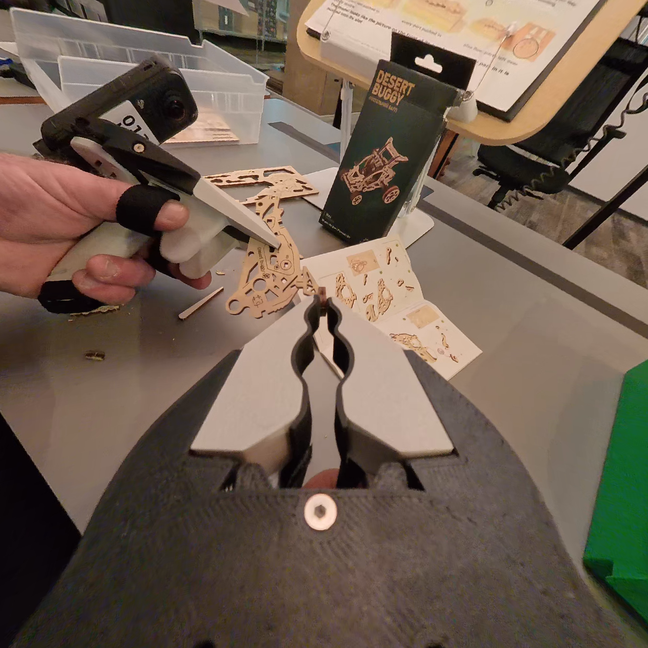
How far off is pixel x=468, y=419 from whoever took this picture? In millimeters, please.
71mm
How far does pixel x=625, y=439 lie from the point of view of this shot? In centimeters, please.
24.6cm
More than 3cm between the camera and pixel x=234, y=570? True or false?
true
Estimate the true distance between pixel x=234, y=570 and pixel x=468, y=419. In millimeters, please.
61mm
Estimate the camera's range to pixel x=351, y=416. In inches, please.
2.8in
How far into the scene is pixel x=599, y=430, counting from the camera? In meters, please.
0.271m
